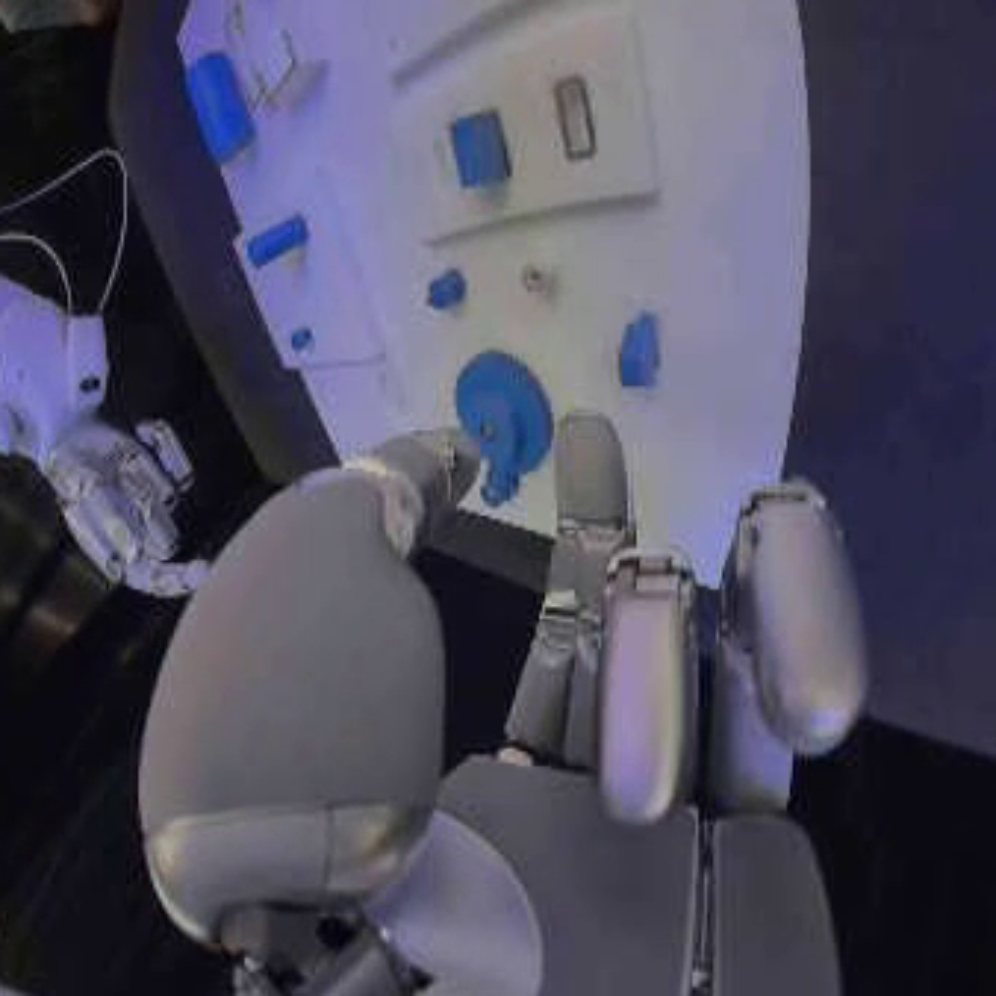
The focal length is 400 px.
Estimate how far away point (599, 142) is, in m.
0.115
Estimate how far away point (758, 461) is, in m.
0.160
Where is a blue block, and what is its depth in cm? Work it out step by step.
Position in the image: (481, 160)
Endpoints: (472, 116), (487, 183)
Apparent span = √((487 − 472)² + (183 − 116)²) = 69 px
Real span ≈ 2.2 cm
Depth = focal length × real span / apparent span = 400 × 2.2 / 69 = 12.8 cm
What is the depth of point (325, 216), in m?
0.212
